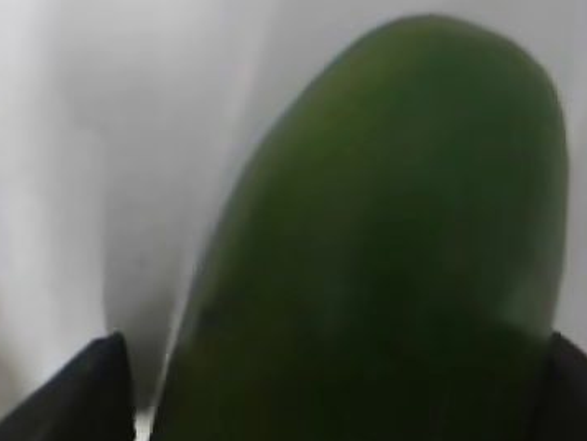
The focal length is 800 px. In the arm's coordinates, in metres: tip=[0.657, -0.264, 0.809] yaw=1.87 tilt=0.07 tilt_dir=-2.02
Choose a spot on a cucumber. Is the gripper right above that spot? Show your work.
Cucumber: at (365, 349)
Where the gripper would land: (319, 388)
Offset right in the image ≈ 0.006 m
Offset up in the image ≈ 0.019 m
Image right, in the arm's axes = (cos(yaw), sin(yaw)) = (cos(1.87), sin(1.87)) = (-0.295, 0.956)
Image up, in the arm's axes = (-sin(yaw), cos(yaw)) = (-0.956, -0.295)
Move = offset right × image right + offset up × image up = 0.006 × (-0.295, 0.956) + 0.019 × (-0.956, -0.295) = (-0.020, 0.000) m
Target = tip + move = (0.657, -0.264) + (-0.020, 0.000) = (0.637, -0.264) m
Length of the move = √((-0.020)² + 0.000²) = 0.02000 m
Lined up (within 0.02 m)? 0.02000 ≥ 0.02, so no
